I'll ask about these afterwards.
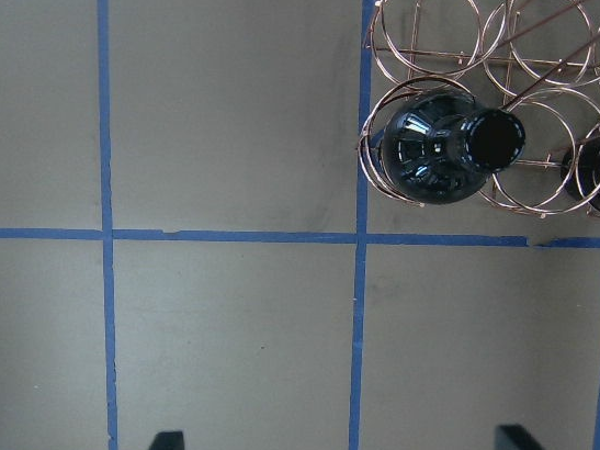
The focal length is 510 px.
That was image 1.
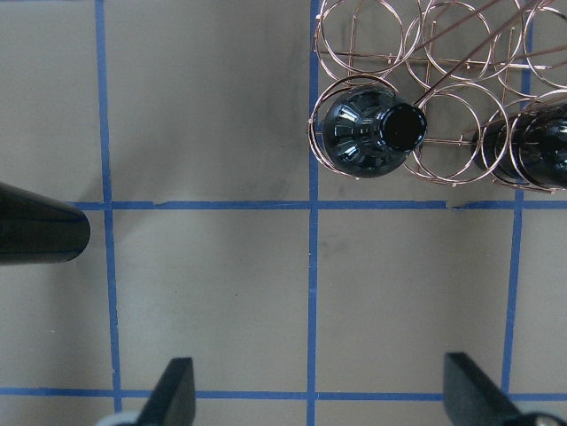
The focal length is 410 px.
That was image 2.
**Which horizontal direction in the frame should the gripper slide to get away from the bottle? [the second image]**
left

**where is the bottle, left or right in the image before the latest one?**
right

